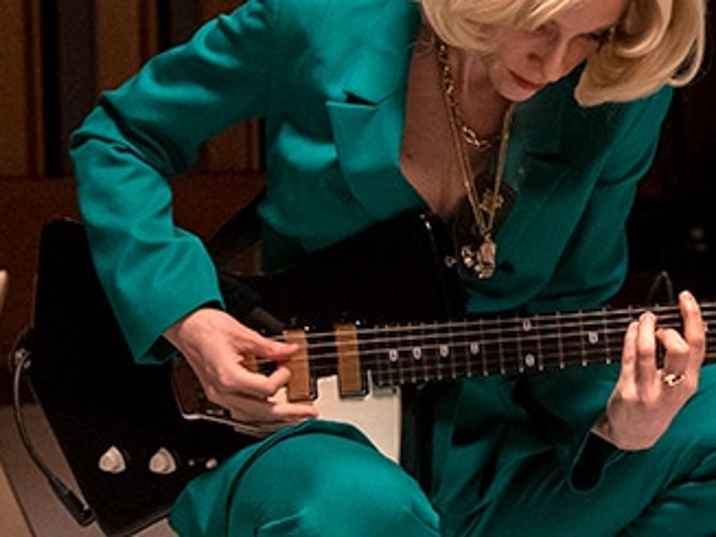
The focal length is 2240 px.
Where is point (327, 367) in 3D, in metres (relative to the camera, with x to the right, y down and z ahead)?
(-0.03, 0.10, 2.30)

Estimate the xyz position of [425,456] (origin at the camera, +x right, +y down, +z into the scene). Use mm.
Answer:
(72, 200, 2374)

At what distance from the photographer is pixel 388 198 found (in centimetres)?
230

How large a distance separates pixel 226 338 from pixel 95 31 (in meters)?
4.11

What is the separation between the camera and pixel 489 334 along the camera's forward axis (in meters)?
2.29

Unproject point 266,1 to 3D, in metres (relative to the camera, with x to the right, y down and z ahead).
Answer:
(-0.10, -0.28, 2.36)

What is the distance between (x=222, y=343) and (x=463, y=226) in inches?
11.3

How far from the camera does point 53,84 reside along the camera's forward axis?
248 inches

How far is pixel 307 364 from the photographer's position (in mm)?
2291

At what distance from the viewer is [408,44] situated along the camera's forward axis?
7.65 feet

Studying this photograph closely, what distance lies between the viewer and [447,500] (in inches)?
92.6

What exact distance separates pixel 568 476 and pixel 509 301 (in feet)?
0.65

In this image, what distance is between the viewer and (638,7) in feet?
7.04

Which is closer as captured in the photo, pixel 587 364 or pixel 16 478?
pixel 587 364

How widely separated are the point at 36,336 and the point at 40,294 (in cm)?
5

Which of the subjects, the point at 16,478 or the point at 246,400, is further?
the point at 16,478

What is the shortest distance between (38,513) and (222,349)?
7.89ft

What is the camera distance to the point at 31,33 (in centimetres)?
620

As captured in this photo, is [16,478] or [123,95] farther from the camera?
[16,478]

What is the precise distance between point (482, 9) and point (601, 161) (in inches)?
10.6

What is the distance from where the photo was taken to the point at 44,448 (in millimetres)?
5416
